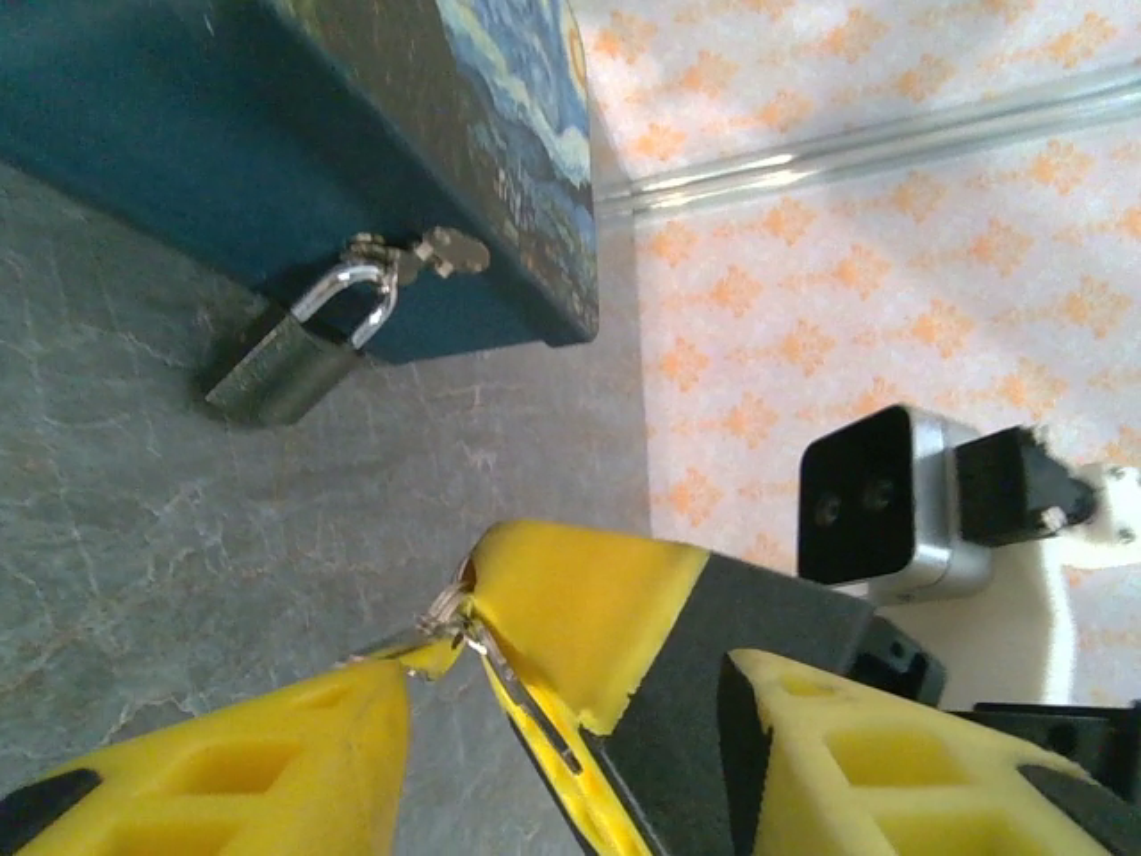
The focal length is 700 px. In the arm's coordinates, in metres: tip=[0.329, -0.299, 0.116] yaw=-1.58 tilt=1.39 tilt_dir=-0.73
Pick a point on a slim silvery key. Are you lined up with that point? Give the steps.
Slim silvery key: pixel (521, 698)
Where the gripper would land if lowered vertically: (11, 695)
Error right in the image ≈ 0.020 m
Error up in the image ≈ -0.001 m
Image right, in the arm's axes = (cos(yaw), sin(yaw)) = (cos(-1.58), sin(-1.58)) = (-0.009, -1.000)
Image up, in the arm's axes = (-sin(yaw), cos(yaw)) = (1.000, -0.009)
Move = error right · image right + error up · image up = 0.020 · (-0.009, -1.000) + (-0.001) · (1.000, -0.009) = (-0.001, -0.020) m
New position = tip + move = (0.329, -0.299) + (-0.001, -0.020) = (0.328, -0.319) m
Distance to move = √((-0.001)² + (-0.020)²) = 0.02002 m
Lined up (within 0.02 m)? 0.02002 ≥ 0.02, so no
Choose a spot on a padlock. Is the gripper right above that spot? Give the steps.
Padlock: pixel (286, 361)
Where the gripper would land if lowered vertically: (11, 695)
Error right in the image ≈ 0.027 m
Error up in the image ≈ 0.074 m
Image right, in the arm's axes = (cos(yaw), sin(yaw)) = (cos(-1.58), sin(-1.58)) = (-0.009, -1.000)
Image up, in the arm's axes = (-sin(yaw), cos(yaw)) = (1.000, -0.009)
Move = error right · image right + error up · image up = 0.027 · (-0.009, -1.000) + 0.074 · (1.000, -0.009) = (0.074, -0.028) m
New position = tip + move = (0.329, -0.299) + (0.074, -0.028) = (0.403, -0.327) m
Distance to move = √(0.074² + (-0.028)²) = 0.079 m
Lined up (within 0.02 m)? 0.079 ≥ 0.02, so no
